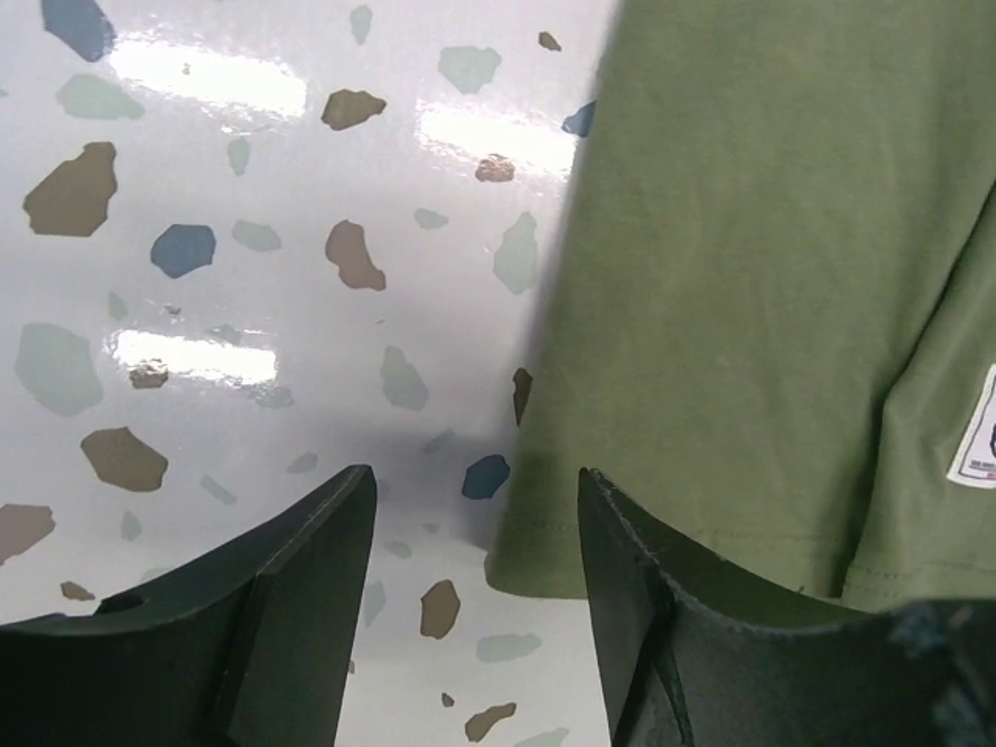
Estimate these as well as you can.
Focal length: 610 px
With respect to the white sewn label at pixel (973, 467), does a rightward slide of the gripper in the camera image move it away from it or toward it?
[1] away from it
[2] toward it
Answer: [2] toward it
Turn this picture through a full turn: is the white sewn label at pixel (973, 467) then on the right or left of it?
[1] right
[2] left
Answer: [1] right
